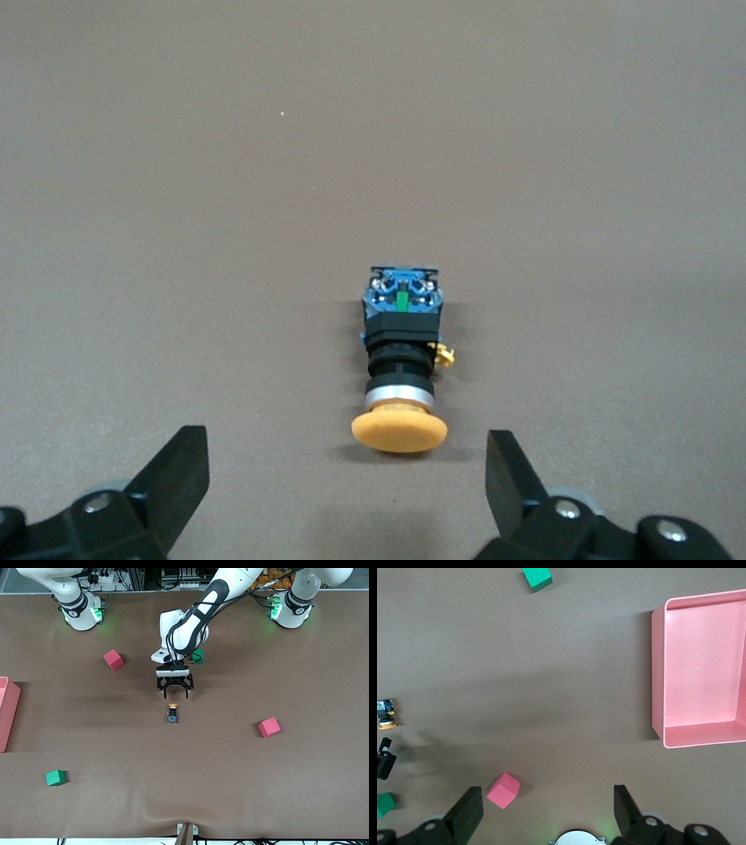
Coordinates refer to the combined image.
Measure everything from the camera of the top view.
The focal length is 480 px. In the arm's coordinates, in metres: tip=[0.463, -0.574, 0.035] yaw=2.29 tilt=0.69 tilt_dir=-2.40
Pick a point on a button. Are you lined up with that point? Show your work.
Button: pixel (401, 358)
Where the gripper would land if lowered vertically: (356, 493)
Gap right in the picture: about 0.020 m
Gap up in the picture: about 0.047 m
Picture right, in the arm's axes = (cos(yaw), sin(yaw)) = (cos(2.29), sin(2.29)) = (-0.659, 0.752)
Picture up, in the arm's axes = (-sin(yaw), cos(yaw)) = (-0.752, -0.659)
Move = gap right * picture right + gap up * picture up = 0.020 * (-0.659, 0.752) + 0.047 * (-0.752, -0.659) = (-0.049, -0.016) m
New position = tip + move = (0.463, -0.574) + (-0.049, -0.016) = (0.414, -0.590) m
Length of the move = sqrt((-0.049)^2 + (-0.016)^2) = 0.052 m
Lined up (within 0.02 m)? 0.052 >= 0.02, so no
